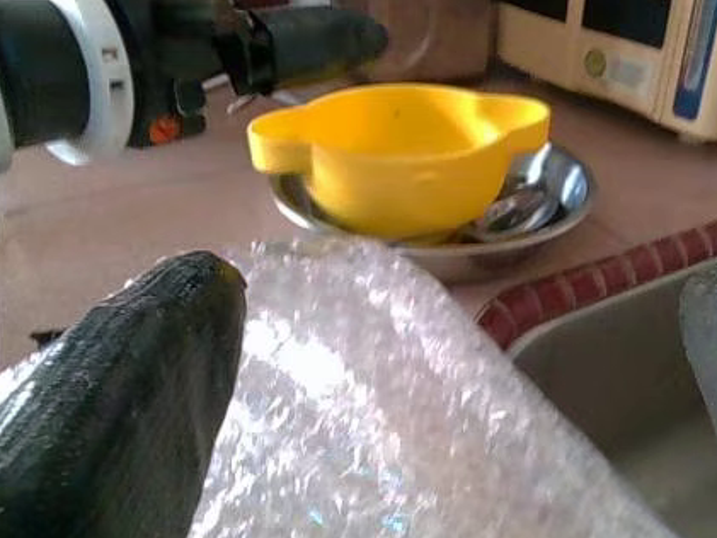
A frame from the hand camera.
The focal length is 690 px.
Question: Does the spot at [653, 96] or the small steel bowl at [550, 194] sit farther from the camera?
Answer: spot at [653, 96]

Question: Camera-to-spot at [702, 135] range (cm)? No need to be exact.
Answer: 39

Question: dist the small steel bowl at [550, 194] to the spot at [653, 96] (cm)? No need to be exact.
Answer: 14

